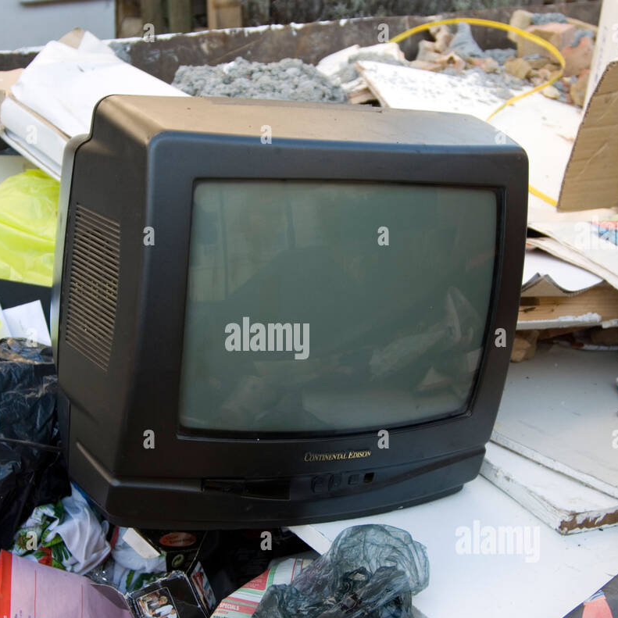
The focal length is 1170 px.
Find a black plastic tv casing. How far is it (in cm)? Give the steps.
Location: (152, 303)
Endpoints: (87, 494), (416, 112)
Size in pixels = sqrt((416 - 87)^2 + (494 - 112)^2) = 504 px
Actual size: about 39.4 cm
Depth = focal length * actual size / size in pixels = 1170 * 39.4 / 504 = 91.5 cm
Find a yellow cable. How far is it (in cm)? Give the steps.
Location: (519, 95)
Endpoints: (459, 19), (555, 203)
Size in pixels = sqrt((555 - 459)^2 + (203 - 19)^2) = 208 px
Actual size: about 28.9 cm
Depth = focal length * actual size / size in pixels = 1170 * 28.9 / 208 = 162.6 cm
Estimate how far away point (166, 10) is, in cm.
219.7
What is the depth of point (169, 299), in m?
0.860
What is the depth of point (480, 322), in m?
0.983
